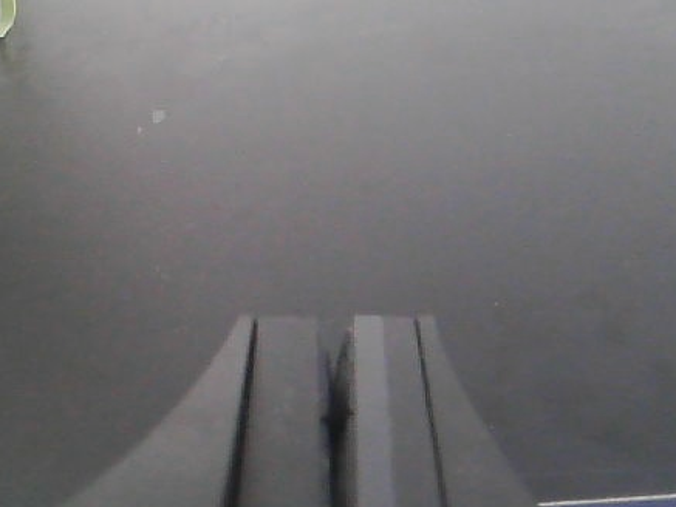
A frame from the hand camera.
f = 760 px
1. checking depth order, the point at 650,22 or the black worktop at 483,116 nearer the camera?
black worktop at 483,116
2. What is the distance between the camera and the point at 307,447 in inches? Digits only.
3.7
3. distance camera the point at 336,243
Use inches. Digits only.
13.6
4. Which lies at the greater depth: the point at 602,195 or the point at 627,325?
point at 602,195
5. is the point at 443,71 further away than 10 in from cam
Yes.
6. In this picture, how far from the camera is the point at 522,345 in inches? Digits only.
11.6
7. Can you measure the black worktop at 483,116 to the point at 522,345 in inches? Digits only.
6.6
